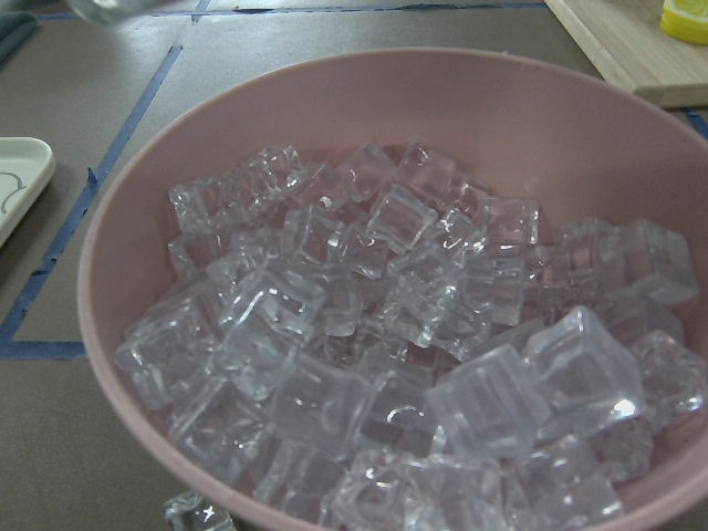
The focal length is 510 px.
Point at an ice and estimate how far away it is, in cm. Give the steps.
Position in the image: (490, 412)
Endpoints: (445, 434), (532, 387)
Size in the image = √((532 − 445)² + (434 − 387)²) = 99 px
Actual size ≈ 2.6 cm
Distance = focal length × actual size ÷ size in the image = 510 × 2.6 ÷ 99 = 13.4 cm
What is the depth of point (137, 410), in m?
0.117
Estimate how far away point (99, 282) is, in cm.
14.9
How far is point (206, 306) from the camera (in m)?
0.157
